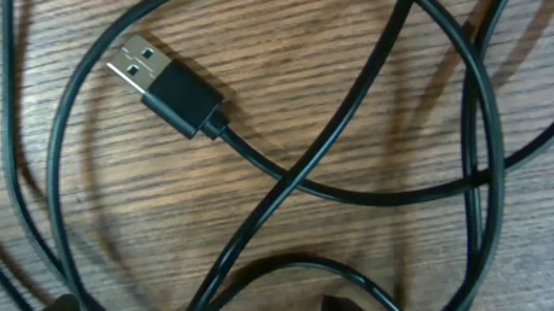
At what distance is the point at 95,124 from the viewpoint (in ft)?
0.415

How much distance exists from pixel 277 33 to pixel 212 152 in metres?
0.038

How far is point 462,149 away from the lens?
136 mm

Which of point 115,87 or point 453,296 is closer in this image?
point 115,87

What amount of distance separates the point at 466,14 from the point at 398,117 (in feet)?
0.103

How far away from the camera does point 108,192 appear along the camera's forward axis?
0.432 feet

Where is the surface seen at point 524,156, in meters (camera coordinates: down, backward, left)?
(0.000, -0.137, -0.067)

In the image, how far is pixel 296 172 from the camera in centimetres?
12.2

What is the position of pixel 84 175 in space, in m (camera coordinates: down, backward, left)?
(0.006, -0.130, 0.057)

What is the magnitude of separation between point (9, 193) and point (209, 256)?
6.3 centimetres

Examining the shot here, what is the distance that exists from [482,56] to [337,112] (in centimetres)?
4.1

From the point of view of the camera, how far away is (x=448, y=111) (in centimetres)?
13.5

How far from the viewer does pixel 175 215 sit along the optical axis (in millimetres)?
135

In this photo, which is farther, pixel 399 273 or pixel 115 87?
pixel 399 273

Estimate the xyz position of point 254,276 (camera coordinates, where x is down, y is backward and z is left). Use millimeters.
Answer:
(36, -139, 7)

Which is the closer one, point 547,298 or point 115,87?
point 115,87

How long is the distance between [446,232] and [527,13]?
63mm

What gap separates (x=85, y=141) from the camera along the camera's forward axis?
0.419 feet

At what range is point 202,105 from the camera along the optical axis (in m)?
0.120

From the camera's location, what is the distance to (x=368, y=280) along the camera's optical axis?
144 millimetres

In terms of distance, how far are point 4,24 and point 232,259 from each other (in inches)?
3.55
